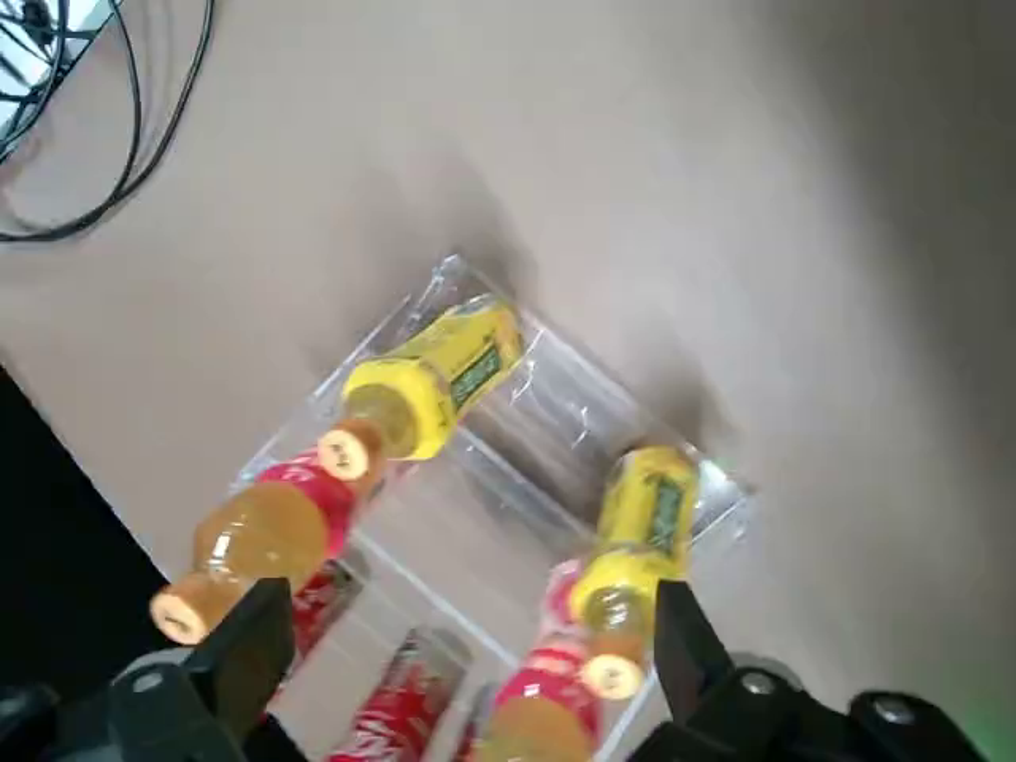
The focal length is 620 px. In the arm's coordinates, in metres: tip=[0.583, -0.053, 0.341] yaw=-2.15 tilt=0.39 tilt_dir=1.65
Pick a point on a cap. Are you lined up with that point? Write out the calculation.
Cap: pixel (192, 604)
Spot straight below the gripper: (649, 301)
Offset right in the picture ≈ -0.168 m
Offset up in the picture ≈ -0.091 m
Picture right, in the arm's axes = (cos(yaw), sin(yaw)) = (cos(-2.15), sin(-2.15)) = (-0.547, -0.837)
Picture up, in the arm's axes = (-sin(yaw), cos(yaw)) = (0.837, -0.547)
Move = offset right × picture right + offset up × picture up = -0.168 × (-0.547, -0.837) + (-0.091) × (0.837, -0.547) = (0.016, 0.190) m
New position = tip + move = (0.583, -0.053) + (0.016, 0.190) = (0.599, 0.137) m
Length of the move = √(0.016² + 0.190²) = 0.191 m
Lined up (within 0.02 m)? 0.191 ≥ 0.02, so no
